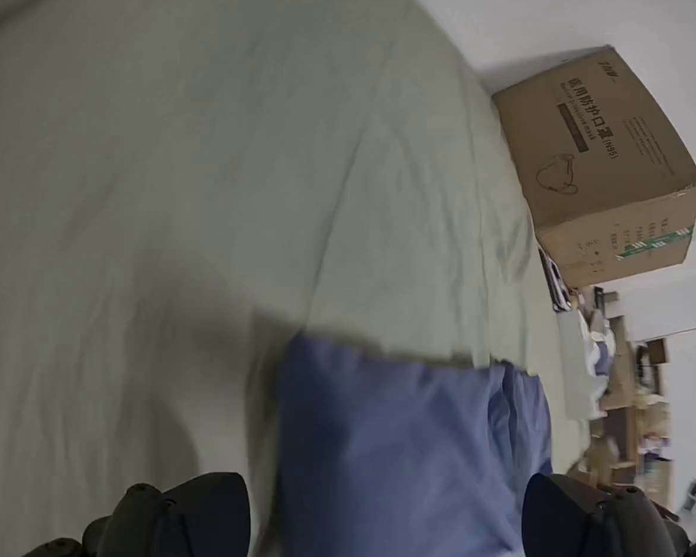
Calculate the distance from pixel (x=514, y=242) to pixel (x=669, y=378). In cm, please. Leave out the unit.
295.7

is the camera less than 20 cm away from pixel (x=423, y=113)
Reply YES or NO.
NO

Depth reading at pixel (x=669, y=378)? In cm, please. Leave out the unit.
190.2

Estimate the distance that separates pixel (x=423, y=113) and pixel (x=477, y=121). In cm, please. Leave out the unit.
33.1

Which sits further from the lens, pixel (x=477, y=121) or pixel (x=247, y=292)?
pixel (x=477, y=121)

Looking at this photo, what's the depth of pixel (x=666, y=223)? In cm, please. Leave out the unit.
63.7

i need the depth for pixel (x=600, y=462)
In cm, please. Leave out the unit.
121.3

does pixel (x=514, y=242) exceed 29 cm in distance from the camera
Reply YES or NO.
YES

